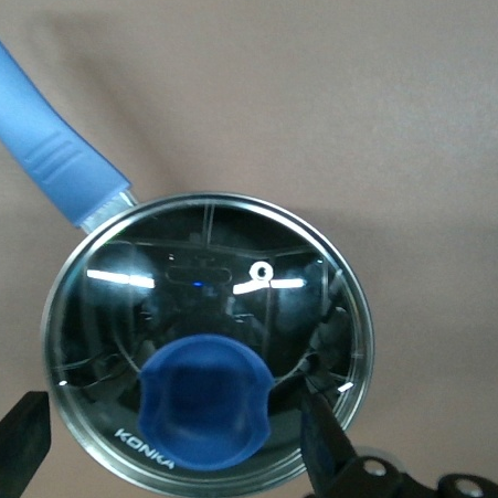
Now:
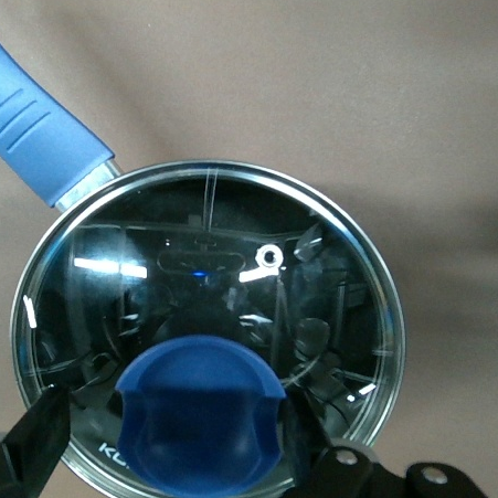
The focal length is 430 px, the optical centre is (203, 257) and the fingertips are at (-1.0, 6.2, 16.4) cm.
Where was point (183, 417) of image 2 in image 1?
[191, 400]
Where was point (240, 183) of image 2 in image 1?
[236, 211]
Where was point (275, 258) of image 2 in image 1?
[266, 273]
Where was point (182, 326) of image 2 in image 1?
[189, 328]
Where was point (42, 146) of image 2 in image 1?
[74, 178]
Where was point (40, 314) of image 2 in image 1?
[68, 318]
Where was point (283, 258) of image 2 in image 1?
[273, 273]
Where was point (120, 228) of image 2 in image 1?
[131, 243]
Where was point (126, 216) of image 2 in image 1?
[137, 234]
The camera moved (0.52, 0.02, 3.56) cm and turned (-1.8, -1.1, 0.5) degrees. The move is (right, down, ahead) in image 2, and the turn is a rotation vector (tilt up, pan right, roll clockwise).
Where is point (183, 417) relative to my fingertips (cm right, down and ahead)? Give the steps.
Same point in image 1: (191, 400)
Lens distortion: small
Without the rotation = (191, 400) rotated by (1.8, 1.1, -0.5) degrees = (201, 385)
Parallax in y = 385 − 417 = -32 px
Pixels from centre = 385 − 257 = 128 px
Depth = (focal length × move down − pixels from centre × move ahead) / parallax = (430 × 0.02 − 128 × 3.56) / (-32) = (8.6 − 455.68) / (-32) = -447.08 / (-32) = 14.0 cm
Right of the camera = (x − centre x) × depth / focal length = (183 − 203) × 14.0 / 430 = -0.7 cm
Down from the camera = (y − centre y) × depth / focal length = (417 − 257) × 14.0 / 430 = 5.2 cm
From the fingertips = (right, down, depth) − fingertips = (-0.7, 5.2, 14.0) − (-1.0, 6.2, 16.4) = (0.3, -1.0, -2.4) cm
Would closing now pinch that exact spot? maybe
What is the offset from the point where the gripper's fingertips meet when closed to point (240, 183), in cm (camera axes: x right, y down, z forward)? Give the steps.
Same point in image 1: (236, 211)
Lens distortion: small
Without the rotation = (236, 211) rotated by (1.8, 1.1, -0.5) degrees = (244, 197)
Parallax in y = 197 − 183 = 14 px
Pixels from centre = 197 − 257 = -60 px
Depth = (focal length × move down − pixels from centre × move ahead) / parallax = (430 × 0.02 − (-60) × 3.56) / 14 = (8.6 − (-213.6)) / 14 = 222.2 / 14 = 15.9 cm
Right of the camera = (x − centre x) × depth / focal length = (240 − 203) × 15.9 / 430 = 1.4 cm
Down from the camera = (y − centre y) × depth / focal length = (183 − 257) × 15.9 / 430 = -2.7 cm
From the fingertips = (right, down, depth) − fingertips = (1.4, -2.7, 15.9) − (-1.0, 6.2, 16.4) = (2.4, -8.9, -0.5) cm
Would closing now pinch that exact spot? no
